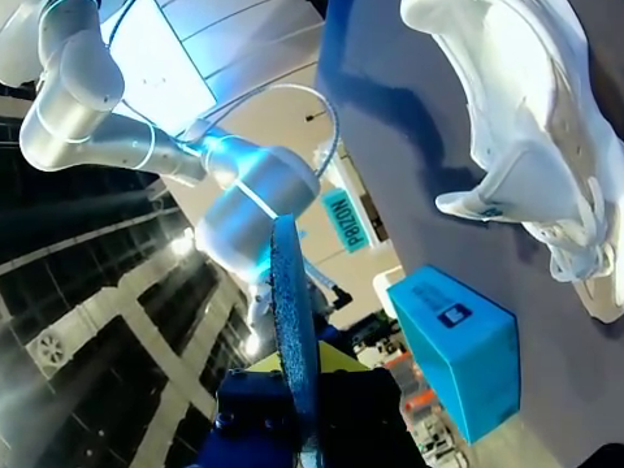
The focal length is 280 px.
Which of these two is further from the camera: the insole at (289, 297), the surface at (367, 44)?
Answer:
surface at (367, 44)
